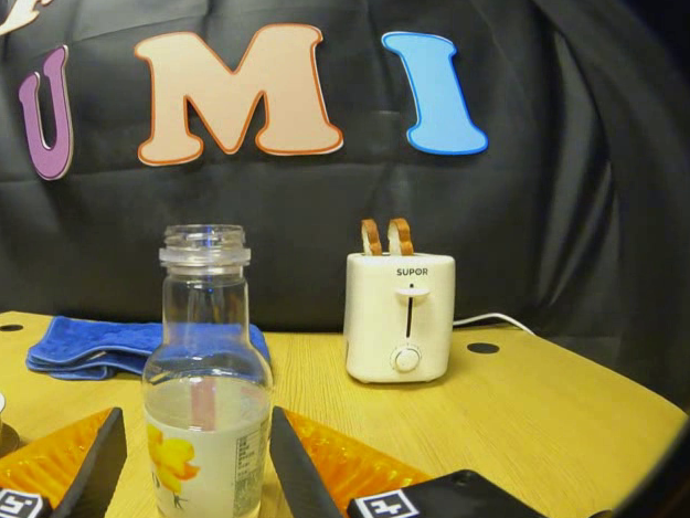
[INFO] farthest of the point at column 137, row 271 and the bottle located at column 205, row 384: the point at column 137, row 271
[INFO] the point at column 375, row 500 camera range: 8cm
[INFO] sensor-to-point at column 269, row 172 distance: 57cm
